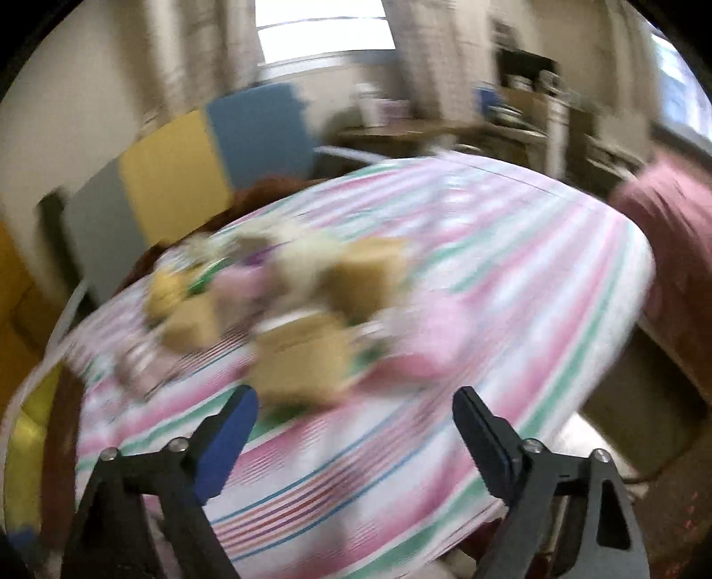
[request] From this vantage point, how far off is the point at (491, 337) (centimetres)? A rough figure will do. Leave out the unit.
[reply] 21
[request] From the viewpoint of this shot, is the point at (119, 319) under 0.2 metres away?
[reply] nope
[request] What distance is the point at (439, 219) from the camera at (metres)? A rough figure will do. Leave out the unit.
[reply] 0.36
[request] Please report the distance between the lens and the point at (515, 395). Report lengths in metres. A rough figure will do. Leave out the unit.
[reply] 0.17
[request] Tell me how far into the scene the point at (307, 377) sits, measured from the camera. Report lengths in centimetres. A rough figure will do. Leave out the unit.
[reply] 17
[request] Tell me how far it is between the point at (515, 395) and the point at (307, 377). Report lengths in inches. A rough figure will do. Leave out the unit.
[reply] 6
